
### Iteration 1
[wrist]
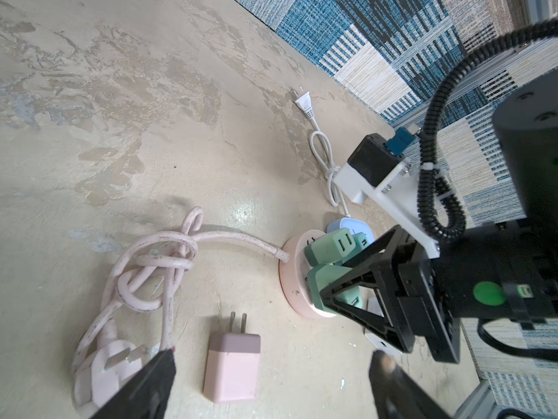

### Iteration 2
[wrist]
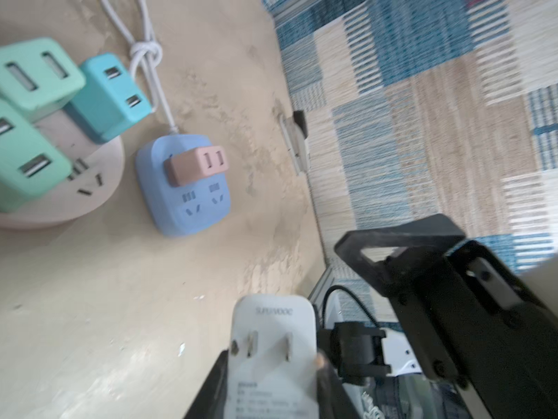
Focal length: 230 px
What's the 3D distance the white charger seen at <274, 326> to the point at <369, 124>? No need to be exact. 67 cm
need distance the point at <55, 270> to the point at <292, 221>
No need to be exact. 42 cm
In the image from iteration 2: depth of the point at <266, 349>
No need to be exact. 9 cm
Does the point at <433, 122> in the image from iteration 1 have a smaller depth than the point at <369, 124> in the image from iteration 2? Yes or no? Yes
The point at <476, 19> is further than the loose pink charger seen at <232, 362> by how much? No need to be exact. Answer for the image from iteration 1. 37 cm
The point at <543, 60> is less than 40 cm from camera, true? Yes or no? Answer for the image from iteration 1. No
